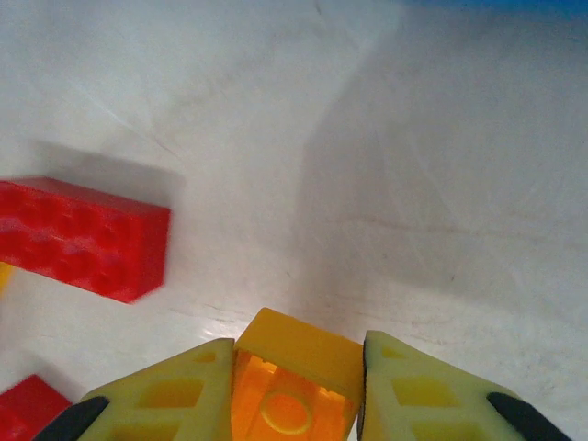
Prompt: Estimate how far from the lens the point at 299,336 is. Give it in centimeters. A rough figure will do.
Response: approx. 9cm

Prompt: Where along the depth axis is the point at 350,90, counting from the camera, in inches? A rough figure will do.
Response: approx. 4in

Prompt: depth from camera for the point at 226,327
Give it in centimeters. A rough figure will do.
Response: approx. 14cm

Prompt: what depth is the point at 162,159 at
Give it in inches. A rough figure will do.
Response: approx. 5in

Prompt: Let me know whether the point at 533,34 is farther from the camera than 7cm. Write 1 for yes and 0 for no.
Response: 1

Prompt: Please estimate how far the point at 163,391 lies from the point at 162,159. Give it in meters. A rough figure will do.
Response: approx. 0.09m

